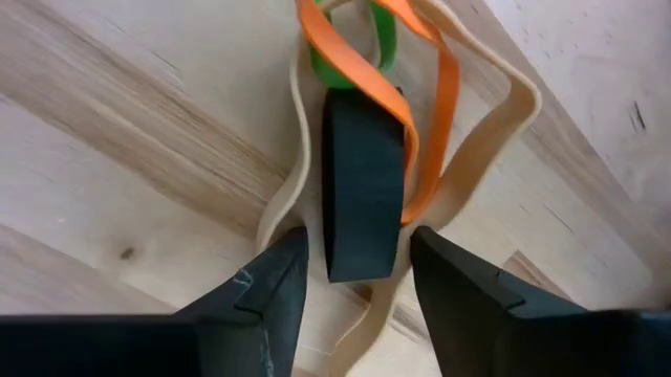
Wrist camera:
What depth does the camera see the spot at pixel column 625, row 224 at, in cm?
13.4 cm
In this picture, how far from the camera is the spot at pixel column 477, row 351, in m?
0.068 m
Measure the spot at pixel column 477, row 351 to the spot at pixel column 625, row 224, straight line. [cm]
11.1 cm
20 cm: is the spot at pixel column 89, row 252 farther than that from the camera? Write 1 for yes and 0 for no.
0
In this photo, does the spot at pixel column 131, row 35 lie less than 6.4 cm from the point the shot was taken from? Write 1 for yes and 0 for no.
0
